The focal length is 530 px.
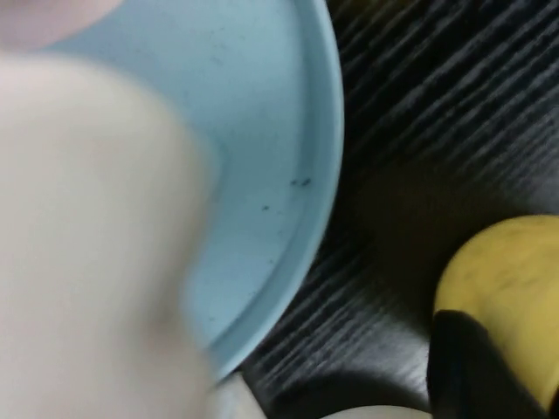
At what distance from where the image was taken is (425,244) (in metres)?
0.16

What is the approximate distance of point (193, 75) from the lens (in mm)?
134

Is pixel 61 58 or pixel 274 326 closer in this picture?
pixel 61 58

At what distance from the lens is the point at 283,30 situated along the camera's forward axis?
132 mm

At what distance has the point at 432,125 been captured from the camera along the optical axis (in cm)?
14.9

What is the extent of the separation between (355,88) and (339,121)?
0.02 meters

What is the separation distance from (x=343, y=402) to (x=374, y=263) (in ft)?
0.14

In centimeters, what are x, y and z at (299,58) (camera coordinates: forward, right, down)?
(13.4, 0.4, -3.9)

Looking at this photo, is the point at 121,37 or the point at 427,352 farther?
the point at 427,352

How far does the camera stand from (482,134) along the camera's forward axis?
0.496 feet

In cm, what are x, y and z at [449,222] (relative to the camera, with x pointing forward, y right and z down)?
(15.6, 4.9, 0.2)

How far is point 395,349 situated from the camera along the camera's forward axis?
0.16m

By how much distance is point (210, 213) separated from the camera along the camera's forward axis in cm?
14.3

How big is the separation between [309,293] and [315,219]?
0.03 meters

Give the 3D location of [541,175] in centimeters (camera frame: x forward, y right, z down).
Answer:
(15.5, 7.5, -1.1)

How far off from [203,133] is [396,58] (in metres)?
0.06

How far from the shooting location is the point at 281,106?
13.8 centimetres

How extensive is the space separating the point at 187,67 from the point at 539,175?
103 millimetres

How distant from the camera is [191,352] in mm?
144

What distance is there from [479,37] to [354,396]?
0.360 ft
